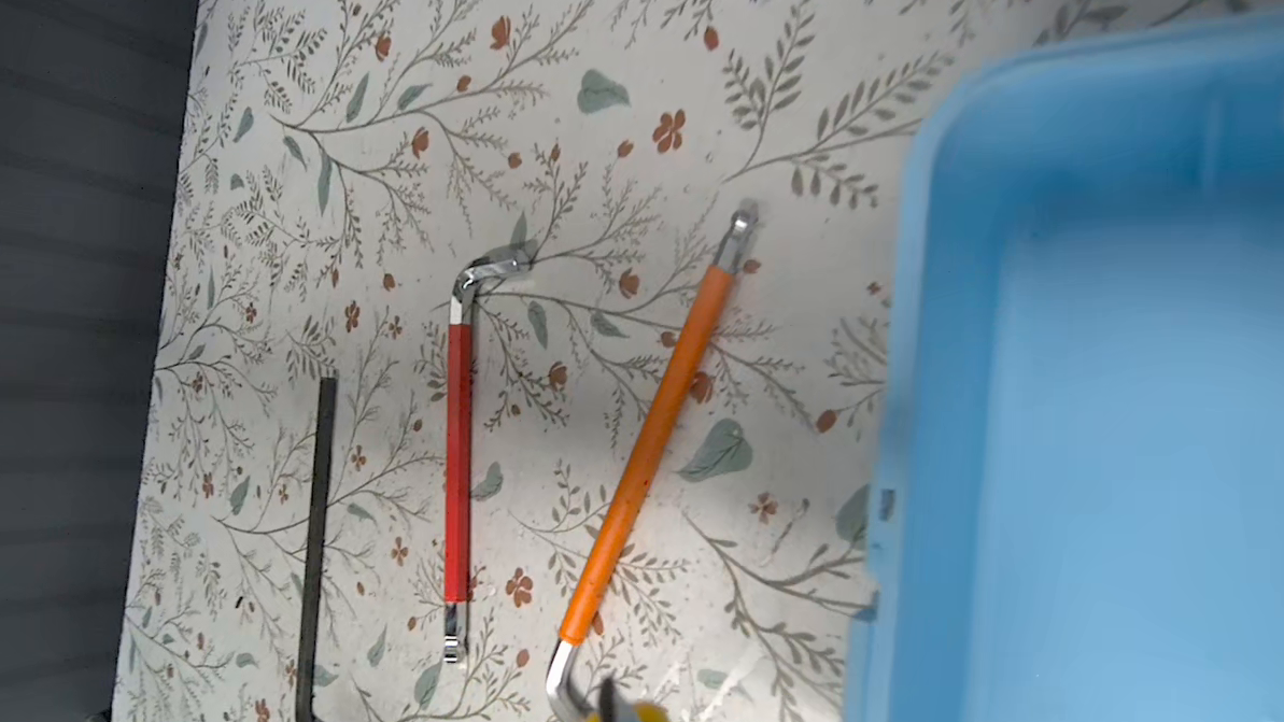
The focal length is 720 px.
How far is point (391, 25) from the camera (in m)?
0.426
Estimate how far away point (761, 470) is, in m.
0.265
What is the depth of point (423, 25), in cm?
40.5
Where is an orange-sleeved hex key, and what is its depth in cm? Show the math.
Pixel: (706, 292)
Edge pixels: (558, 719), (721, 240)
Size in pixels = sqrt((721 - 558)^2 + (719 - 240)^2) = 506 px
Actual size: about 19.9 cm
Depth = focal length * actual size / size in pixels = 720 * 19.9 / 506 = 28.3 cm
